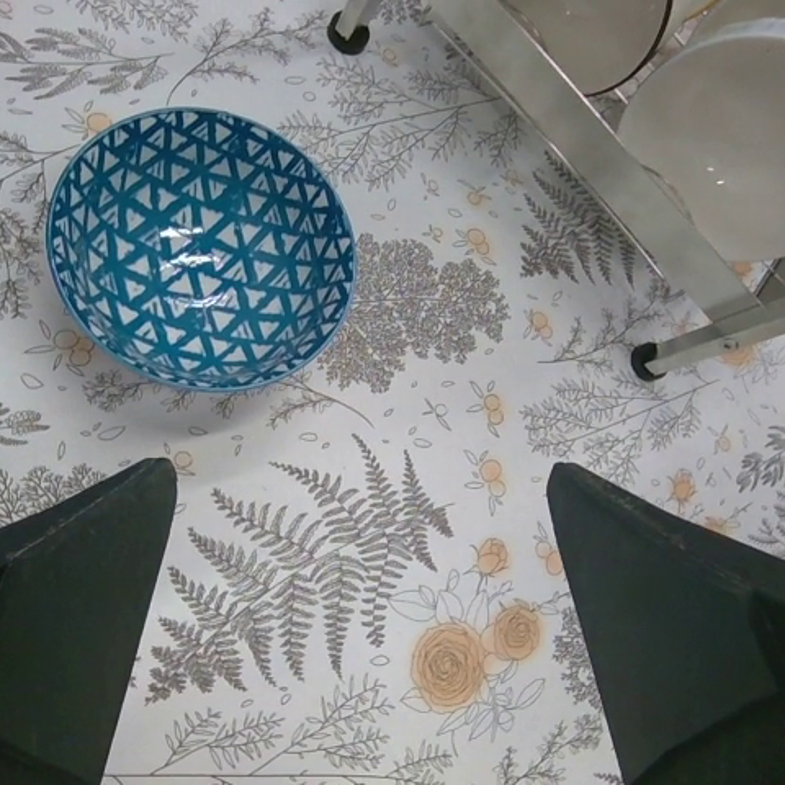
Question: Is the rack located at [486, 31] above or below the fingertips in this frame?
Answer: above

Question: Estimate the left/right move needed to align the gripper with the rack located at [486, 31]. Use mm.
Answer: 60 right

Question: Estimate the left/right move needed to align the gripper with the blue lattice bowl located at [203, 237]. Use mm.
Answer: 74 left

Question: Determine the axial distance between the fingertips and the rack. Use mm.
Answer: 265

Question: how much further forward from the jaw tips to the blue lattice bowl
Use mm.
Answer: 162

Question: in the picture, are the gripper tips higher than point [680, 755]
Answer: yes

